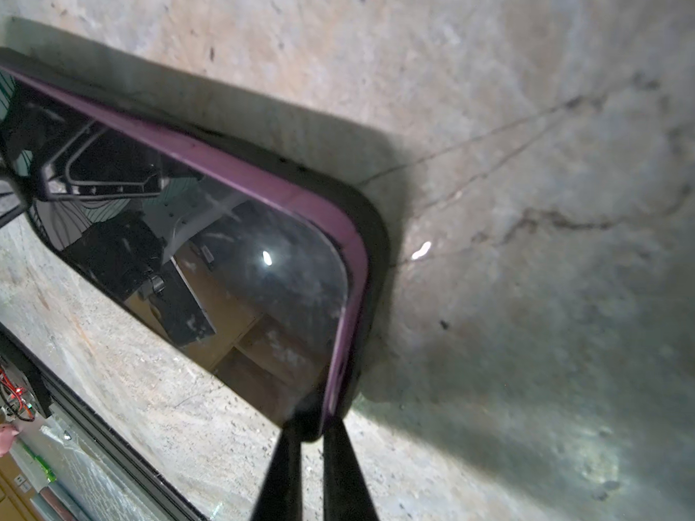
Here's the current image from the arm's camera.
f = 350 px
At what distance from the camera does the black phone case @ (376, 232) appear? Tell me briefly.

The distance between the lens and the black phone case @ (376, 232) is 0.071m.

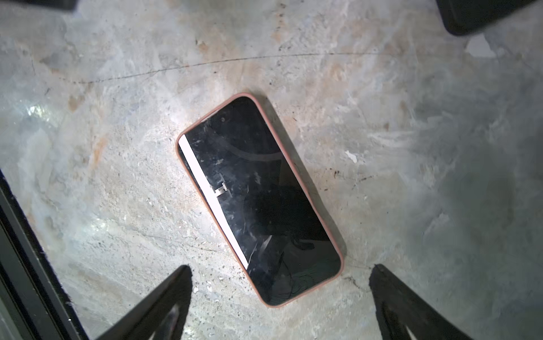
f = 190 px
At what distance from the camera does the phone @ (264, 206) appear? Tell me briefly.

The distance between the lens and the phone @ (264, 206) is 0.148m.

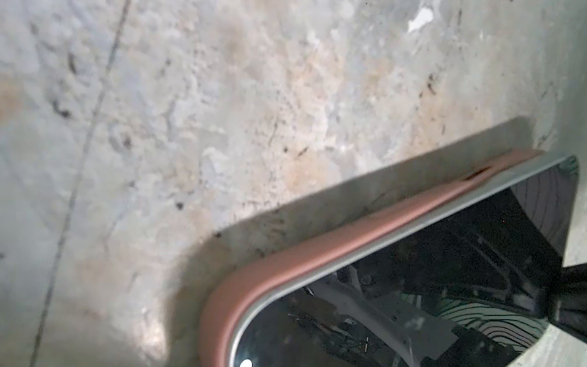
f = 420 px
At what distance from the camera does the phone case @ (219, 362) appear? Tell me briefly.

The distance between the lens and the phone case @ (219, 362) is 0.075m.

